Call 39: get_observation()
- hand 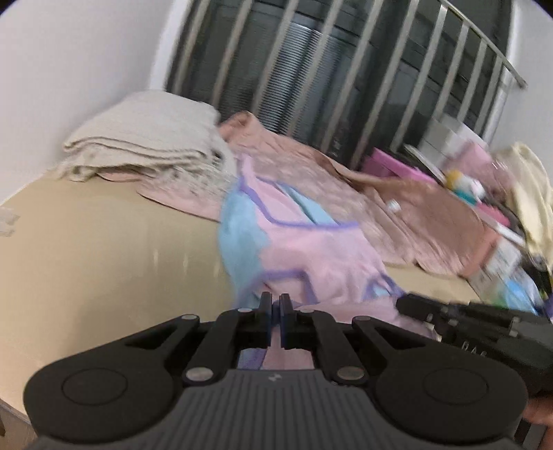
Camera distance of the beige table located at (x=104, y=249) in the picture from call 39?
9.8 in.
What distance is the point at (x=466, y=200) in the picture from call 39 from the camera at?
20.4 in.
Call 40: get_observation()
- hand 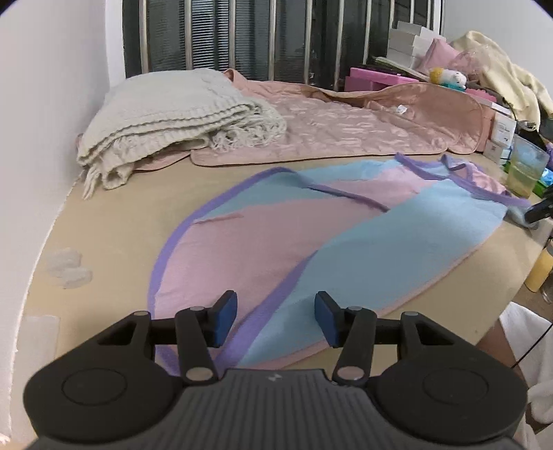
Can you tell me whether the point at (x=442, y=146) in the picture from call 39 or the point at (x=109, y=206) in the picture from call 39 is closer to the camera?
The point at (x=109, y=206) in the picture from call 39.
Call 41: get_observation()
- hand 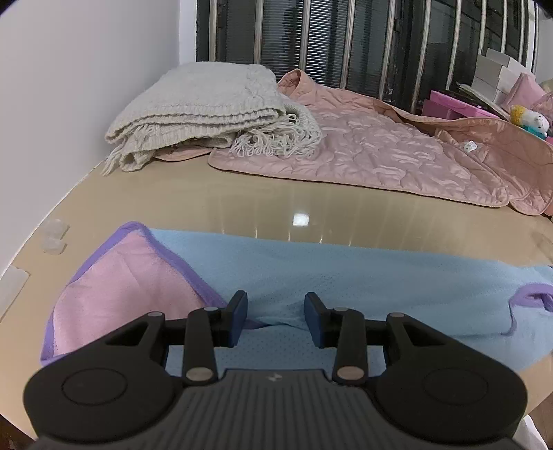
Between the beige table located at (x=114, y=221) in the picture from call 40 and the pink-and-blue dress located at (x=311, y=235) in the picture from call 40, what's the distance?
8.3 in.
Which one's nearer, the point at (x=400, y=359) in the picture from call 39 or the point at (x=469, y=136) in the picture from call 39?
The point at (x=400, y=359) in the picture from call 39.
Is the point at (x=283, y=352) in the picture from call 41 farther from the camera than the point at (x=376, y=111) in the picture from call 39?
No.
